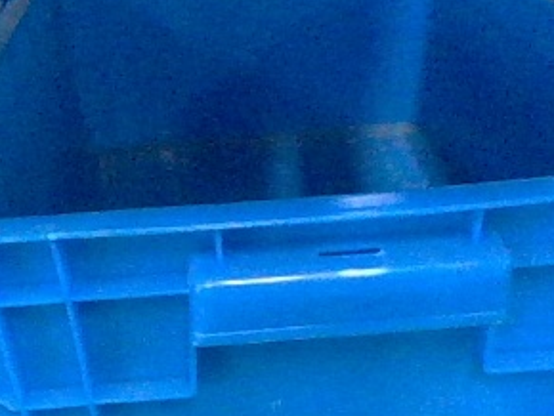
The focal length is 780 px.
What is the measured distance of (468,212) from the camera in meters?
0.25

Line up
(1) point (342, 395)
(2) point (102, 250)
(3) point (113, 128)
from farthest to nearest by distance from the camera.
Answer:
1. (3) point (113, 128)
2. (1) point (342, 395)
3. (2) point (102, 250)

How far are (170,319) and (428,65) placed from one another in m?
0.44

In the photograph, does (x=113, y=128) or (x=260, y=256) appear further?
(x=113, y=128)

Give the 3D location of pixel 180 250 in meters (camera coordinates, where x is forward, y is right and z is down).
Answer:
(0.246, -0.031, 0.014)

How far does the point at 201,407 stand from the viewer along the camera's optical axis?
0.942 feet

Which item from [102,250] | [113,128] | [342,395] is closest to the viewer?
[102,250]

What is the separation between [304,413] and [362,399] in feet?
0.07

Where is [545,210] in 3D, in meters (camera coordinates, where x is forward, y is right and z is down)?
(0.256, 0.085, 0.002)

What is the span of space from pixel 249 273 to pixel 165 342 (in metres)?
0.05

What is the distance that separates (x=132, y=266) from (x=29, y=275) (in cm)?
3.4

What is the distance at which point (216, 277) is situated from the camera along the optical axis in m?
0.24

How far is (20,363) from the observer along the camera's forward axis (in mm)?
267

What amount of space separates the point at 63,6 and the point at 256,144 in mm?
195

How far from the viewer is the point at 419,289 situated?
25.0 centimetres

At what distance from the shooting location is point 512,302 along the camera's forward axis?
0.28 meters

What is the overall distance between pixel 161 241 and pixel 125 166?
429mm

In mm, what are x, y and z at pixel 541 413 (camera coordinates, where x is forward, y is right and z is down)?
(310, 105, 82)

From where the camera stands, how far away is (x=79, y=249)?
24.3 cm

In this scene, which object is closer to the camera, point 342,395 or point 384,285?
point 384,285

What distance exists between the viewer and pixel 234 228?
0.24m

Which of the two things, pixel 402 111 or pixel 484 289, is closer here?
pixel 484 289

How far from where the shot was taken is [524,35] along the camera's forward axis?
0.48m
